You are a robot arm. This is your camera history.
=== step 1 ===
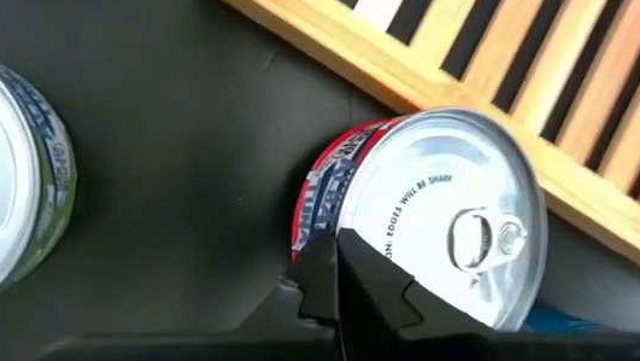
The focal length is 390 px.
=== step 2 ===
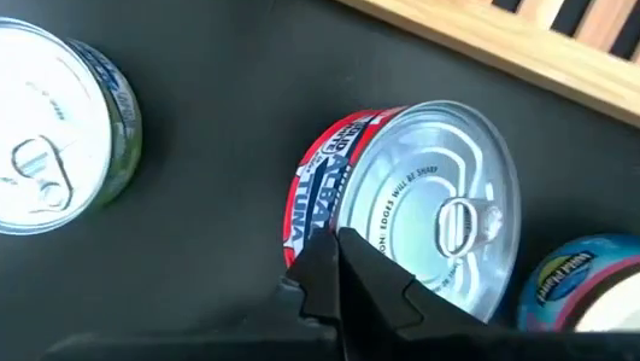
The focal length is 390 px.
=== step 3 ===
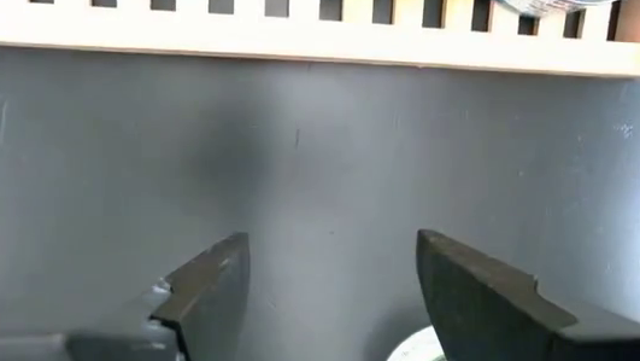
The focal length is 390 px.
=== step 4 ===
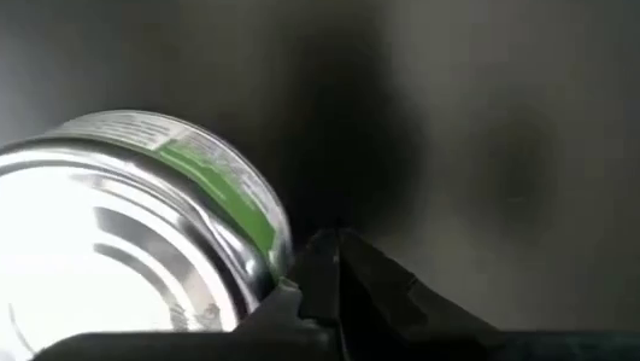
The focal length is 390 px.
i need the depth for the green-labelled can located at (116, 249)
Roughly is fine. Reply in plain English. Depth: 10 centimeters.
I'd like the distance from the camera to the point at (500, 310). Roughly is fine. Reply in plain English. Maybe 12 centimeters.
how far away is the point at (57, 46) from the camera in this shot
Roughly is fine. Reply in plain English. Around 10 centimeters.
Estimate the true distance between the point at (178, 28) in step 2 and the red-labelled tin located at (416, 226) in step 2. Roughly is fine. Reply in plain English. About 14 centimeters apart.
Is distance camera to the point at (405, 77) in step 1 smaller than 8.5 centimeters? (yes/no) no
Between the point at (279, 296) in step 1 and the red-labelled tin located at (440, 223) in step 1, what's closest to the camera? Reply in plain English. The point at (279, 296) in step 1 sits closer.
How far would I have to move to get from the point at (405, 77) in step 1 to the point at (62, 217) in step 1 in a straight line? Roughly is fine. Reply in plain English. They're about 13 centimeters apart.
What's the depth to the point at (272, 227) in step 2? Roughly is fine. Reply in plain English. The camera is 20 centimeters from the point at (272, 227) in step 2.
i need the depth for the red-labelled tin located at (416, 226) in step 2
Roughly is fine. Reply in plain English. Roughly 13 centimeters.
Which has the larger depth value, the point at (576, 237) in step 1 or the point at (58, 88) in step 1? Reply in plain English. Probably the point at (576, 237) in step 1.
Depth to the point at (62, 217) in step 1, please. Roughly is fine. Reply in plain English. About 12 centimeters from the camera.
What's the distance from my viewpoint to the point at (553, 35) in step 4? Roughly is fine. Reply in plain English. Estimated at 10 centimeters.
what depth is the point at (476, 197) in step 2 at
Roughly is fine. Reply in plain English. Roughly 14 centimeters.
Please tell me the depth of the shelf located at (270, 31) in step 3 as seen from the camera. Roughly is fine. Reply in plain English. 19 centimeters.
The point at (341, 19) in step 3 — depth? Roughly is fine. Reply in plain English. Its depth is about 20 centimeters.
